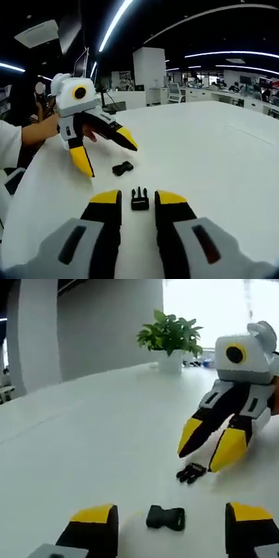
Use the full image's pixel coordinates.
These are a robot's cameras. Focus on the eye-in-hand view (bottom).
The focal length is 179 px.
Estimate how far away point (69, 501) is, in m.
0.150
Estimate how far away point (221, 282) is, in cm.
177.5
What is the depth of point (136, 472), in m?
0.199
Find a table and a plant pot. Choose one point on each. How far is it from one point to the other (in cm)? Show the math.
Table: pixel (40, 465), depth ≈ 20.3 cm
Plant pot: pixel (170, 363), depth ≈ 93.8 cm
Gap across the image ≈ 43.6 cm
Depth gap = 93.8 − 20.3 = 73.5 cm
Straight-line distance = √(gap across the image² + depth gap²) = √(43.6² + 73.5²) = 85.5 cm
